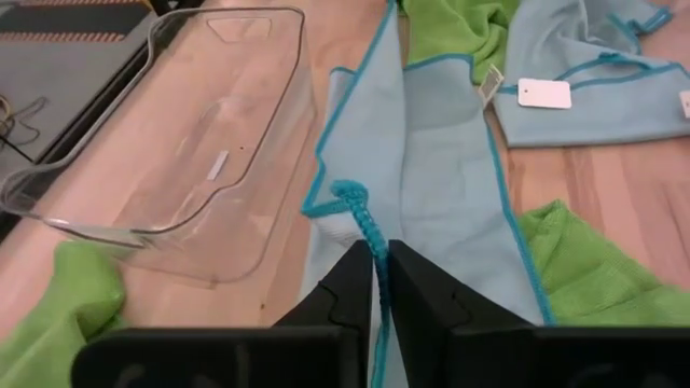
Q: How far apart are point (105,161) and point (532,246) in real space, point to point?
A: 45.6 cm
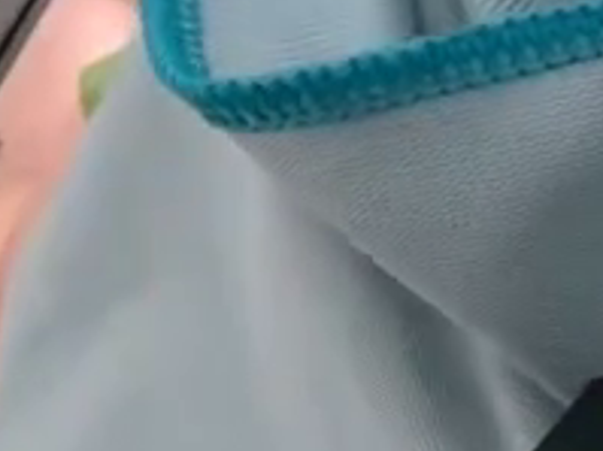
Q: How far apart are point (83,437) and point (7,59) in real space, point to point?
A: 28.8 cm
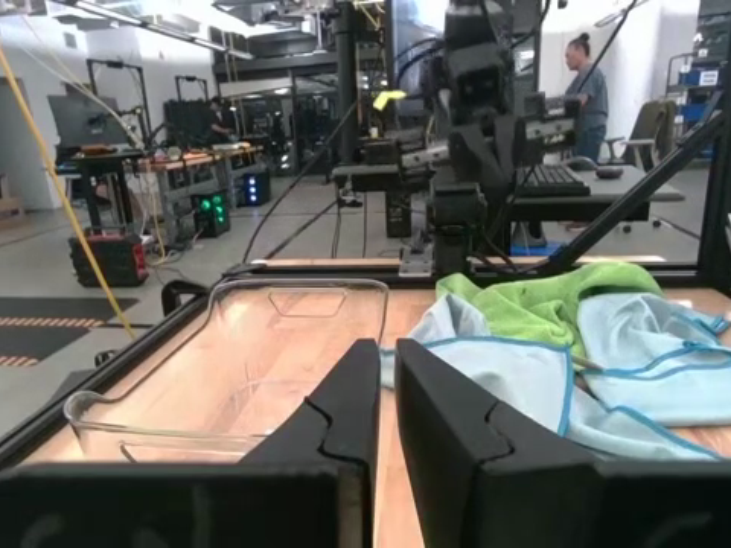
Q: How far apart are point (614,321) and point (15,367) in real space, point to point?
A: 284.8 cm
